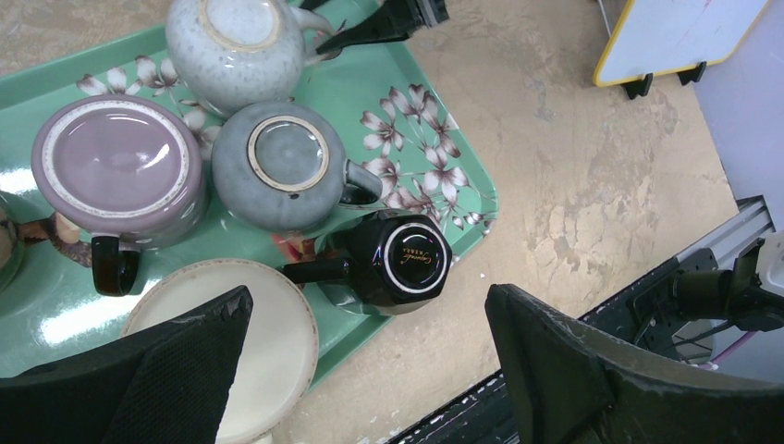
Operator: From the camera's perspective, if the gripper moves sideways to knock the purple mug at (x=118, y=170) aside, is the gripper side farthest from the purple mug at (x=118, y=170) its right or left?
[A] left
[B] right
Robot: B
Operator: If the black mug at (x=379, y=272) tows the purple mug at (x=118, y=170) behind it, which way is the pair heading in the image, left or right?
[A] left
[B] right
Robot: B
